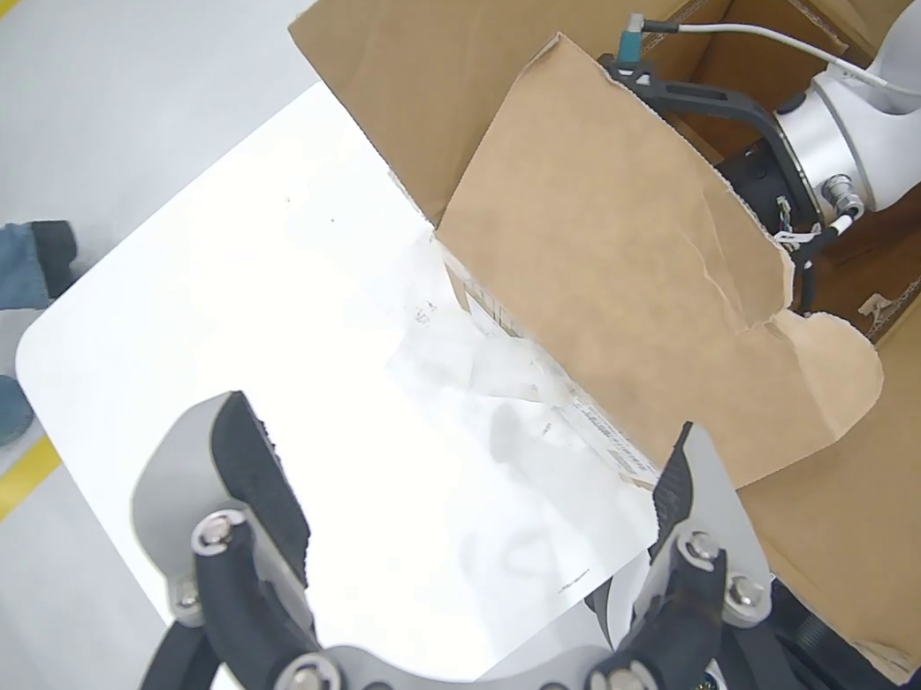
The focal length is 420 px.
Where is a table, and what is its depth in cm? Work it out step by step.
Location: (274, 290)
Endpoints: (141, 226), (498, 662)
Apparent span = sqrt((498 - 141)**2 + (662 - 226)**2) = 564 px
True span ~ 59.9 cm
Distance = focal length * true span / apparent span = 420 * 59.9 / 564 = 44.6 cm
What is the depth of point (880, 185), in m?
0.198
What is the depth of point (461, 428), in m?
0.419
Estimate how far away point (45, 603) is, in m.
1.063
